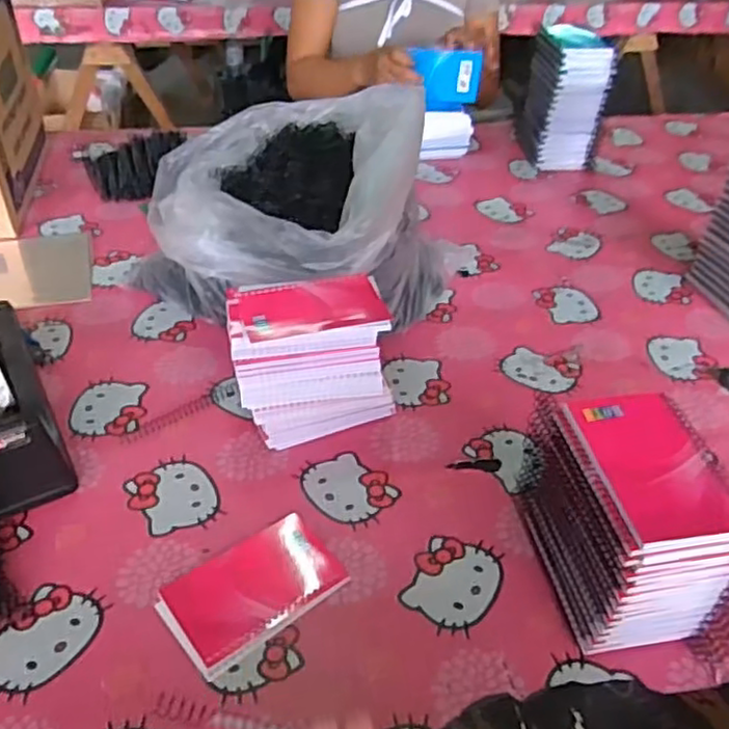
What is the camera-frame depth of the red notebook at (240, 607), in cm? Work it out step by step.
Edges: (178, 643), (318, 540)
True span across the line of sight ≈ 13.8 cm
Span in the image = √((318 − 178)² + (643 − 540)²) = 174 px
Focal length ≈ 700 px
Distance from the camera = focal length × true span / span in the image = 700 × 13.8 / 174 = 55.5 cm
